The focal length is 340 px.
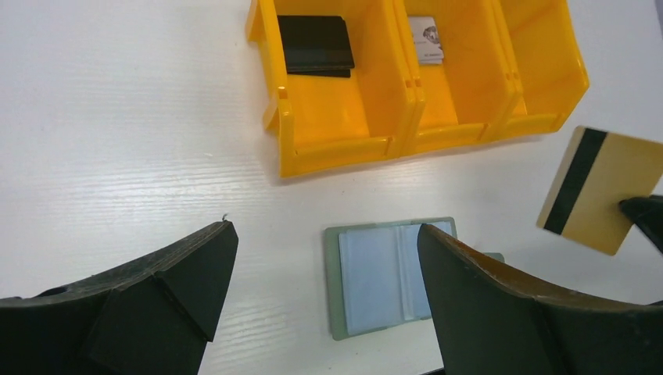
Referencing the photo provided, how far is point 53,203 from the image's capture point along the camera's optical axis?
0.256m

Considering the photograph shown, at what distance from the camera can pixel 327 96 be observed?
0.346 m

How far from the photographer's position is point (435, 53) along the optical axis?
0.395 meters

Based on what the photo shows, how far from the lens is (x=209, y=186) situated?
29.7 cm

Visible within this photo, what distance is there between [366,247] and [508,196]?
20.8 centimetres

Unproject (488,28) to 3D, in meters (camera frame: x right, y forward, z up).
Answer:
(0.154, 0.340, 0.165)

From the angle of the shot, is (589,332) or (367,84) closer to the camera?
(589,332)

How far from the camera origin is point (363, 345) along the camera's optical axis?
329 mm

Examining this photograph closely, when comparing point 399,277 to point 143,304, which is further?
point 399,277

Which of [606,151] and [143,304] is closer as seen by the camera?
[143,304]

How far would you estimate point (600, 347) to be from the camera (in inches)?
1.92

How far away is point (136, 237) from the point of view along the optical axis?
10.72 inches

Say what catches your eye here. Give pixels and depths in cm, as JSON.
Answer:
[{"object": "orange three-compartment tray", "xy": [336, 152], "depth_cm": 29.9}, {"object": "black card", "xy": [315, 53], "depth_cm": 33.7}]

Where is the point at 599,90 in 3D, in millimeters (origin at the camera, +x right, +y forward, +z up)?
(399, 508, 154)

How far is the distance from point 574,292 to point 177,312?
0.102 meters

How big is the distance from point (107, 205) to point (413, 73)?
27.5 centimetres

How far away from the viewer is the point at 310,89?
0.341 meters

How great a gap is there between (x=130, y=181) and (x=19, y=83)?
0.108m
